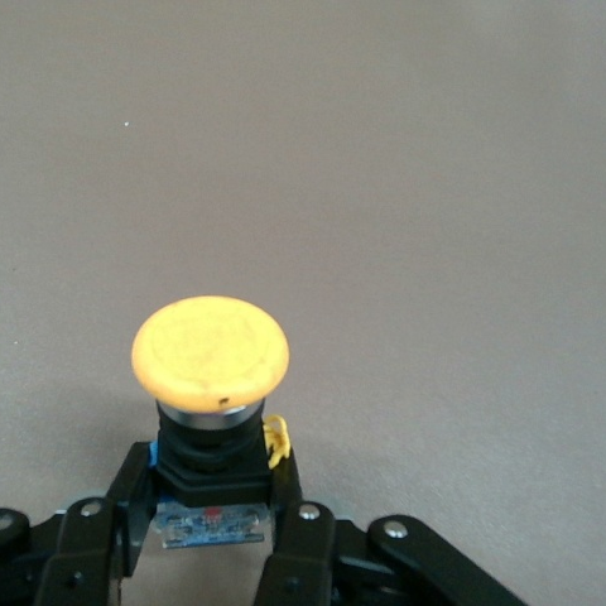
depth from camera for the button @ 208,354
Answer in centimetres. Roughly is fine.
11cm
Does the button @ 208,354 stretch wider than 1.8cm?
yes
